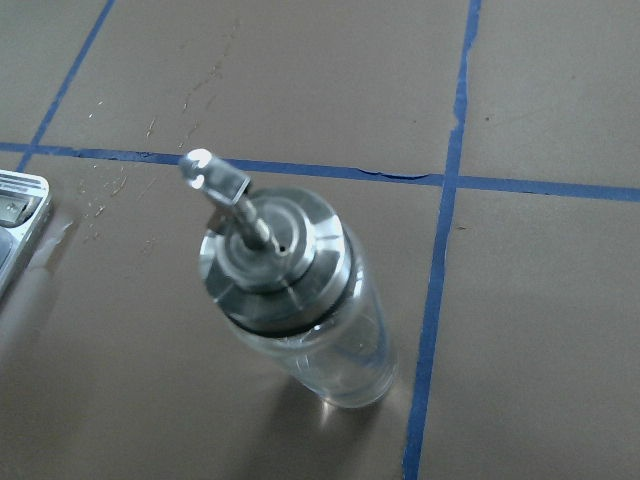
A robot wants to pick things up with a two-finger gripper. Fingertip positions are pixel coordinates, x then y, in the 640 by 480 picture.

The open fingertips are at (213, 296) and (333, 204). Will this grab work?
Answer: Yes

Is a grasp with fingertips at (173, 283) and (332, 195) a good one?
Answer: Yes

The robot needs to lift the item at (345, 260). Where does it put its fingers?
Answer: [[206, 300], [337, 198]]

